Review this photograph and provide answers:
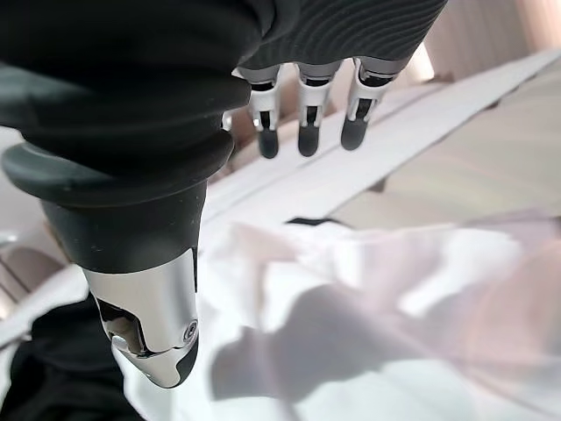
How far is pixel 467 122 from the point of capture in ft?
1.654

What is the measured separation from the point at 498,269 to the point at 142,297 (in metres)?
0.229

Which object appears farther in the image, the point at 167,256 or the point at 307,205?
the point at 307,205

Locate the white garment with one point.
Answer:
(351,333)

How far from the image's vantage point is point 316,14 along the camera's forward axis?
7.4 cm

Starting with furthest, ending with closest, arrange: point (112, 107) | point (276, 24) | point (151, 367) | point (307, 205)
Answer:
1. point (307, 205)
2. point (151, 367)
3. point (276, 24)
4. point (112, 107)

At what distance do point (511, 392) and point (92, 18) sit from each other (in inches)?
7.86

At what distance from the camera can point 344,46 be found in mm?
88

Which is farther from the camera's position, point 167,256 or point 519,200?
point 519,200

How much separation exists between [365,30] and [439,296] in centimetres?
17.8

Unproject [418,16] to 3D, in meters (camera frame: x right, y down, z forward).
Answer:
(0.042, -0.057, 0.078)

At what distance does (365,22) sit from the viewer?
0.258ft

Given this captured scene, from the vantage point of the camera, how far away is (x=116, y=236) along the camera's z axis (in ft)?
0.205

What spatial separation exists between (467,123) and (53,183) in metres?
0.618

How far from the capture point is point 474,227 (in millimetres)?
247

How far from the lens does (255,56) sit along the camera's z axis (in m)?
0.091

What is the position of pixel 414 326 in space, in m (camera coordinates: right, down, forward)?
(0.089, 0.064, 0.173)

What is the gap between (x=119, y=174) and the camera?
52 millimetres
